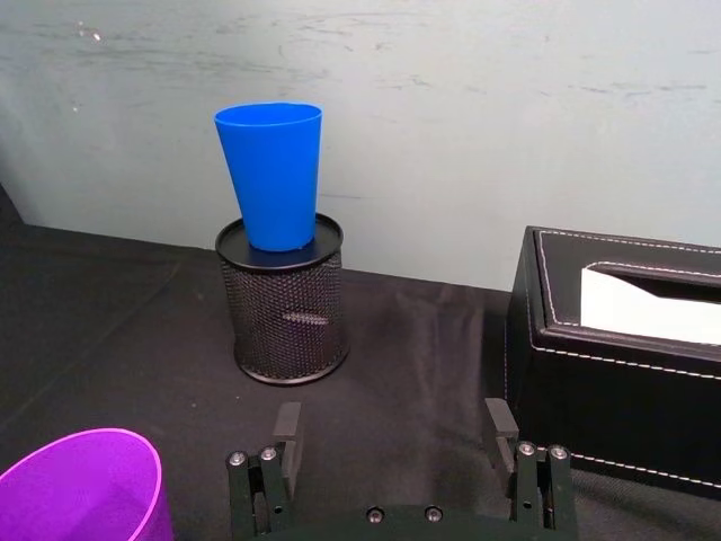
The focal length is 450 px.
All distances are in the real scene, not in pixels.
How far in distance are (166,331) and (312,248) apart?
16.3cm

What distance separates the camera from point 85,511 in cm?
18.8

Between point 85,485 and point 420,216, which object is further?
point 420,216

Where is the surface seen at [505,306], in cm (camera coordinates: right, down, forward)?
(13.1, 3.2, 40.0)

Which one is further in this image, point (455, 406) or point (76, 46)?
point (76, 46)

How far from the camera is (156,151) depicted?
0.781 meters

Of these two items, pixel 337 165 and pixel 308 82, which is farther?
pixel 337 165

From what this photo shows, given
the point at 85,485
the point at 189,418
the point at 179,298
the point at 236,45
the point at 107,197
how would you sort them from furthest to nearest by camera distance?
the point at 107,197, the point at 236,45, the point at 179,298, the point at 189,418, the point at 85,485

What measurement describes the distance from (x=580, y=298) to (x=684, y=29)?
1.612 feet

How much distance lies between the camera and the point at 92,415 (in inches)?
11.35

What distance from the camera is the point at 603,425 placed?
0.779 ft

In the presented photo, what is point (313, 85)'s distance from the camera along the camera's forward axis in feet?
2.163

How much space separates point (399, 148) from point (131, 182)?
513 millimetres

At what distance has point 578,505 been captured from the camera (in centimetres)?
23.8

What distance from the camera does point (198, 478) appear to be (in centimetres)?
25.0

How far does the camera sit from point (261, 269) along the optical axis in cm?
26.2

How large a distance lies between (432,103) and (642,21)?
0.267 m

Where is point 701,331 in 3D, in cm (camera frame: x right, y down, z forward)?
(17.2, 3.1, 22.2)

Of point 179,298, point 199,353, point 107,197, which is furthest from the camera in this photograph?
point 107,197

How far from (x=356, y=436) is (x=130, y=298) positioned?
25.6cm

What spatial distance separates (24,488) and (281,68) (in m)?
0.622

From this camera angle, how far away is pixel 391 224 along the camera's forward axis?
0.750 m

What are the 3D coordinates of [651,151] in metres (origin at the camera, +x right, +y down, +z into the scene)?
(0.400, -0.164, 0.603)
